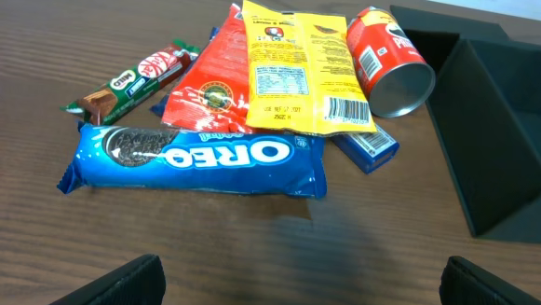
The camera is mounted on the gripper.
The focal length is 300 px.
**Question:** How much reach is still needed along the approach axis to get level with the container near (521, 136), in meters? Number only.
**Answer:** 0.128

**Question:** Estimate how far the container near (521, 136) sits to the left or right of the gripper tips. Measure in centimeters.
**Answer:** right by 15.7

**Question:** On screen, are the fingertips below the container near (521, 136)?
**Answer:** yes

